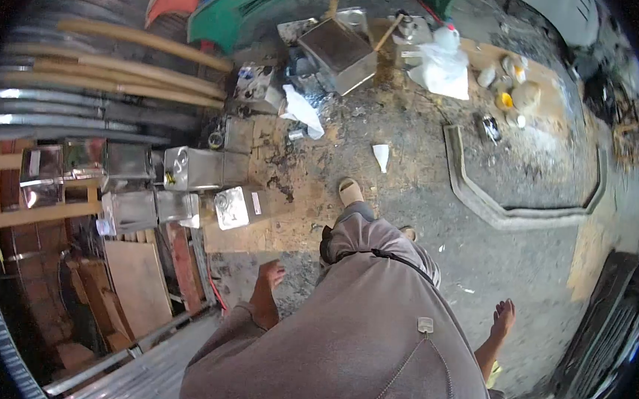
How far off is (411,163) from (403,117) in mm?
293

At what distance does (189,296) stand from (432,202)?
1.874m

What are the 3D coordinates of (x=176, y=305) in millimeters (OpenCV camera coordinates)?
(-1152, 853, 1439)

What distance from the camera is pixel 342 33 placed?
884 millimetres

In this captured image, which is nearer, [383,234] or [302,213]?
[383,234]

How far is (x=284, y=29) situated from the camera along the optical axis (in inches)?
38.33

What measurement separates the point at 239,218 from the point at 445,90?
4.820 feet

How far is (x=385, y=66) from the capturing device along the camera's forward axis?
4.091ft

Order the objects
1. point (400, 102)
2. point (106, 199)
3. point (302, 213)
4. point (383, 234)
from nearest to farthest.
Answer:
point (383, 234) → point (106, 199) → point (400, 102) → point (302, 213)

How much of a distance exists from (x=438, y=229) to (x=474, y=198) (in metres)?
0.311

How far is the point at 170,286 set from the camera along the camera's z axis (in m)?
1.543

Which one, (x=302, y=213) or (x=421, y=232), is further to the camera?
(x=302, y=213)

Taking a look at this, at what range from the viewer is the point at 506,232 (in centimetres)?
111.5

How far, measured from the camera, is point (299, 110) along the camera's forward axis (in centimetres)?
138.5

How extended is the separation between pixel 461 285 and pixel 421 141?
982 millimetres

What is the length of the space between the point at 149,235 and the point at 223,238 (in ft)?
2.052

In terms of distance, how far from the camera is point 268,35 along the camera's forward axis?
4.706 feet

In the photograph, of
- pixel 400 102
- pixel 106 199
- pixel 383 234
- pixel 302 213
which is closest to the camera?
pixel 383 234

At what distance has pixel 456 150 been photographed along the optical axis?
117.3 centimetres

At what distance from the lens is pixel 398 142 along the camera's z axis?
130.3 centimetres

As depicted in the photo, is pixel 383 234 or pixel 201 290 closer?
pixel 383 234

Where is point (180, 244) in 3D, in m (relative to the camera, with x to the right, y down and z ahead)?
(-1.089, 0.349, 1.528)

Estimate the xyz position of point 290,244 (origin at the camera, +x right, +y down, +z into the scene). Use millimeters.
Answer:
(-203, 308, 1558)
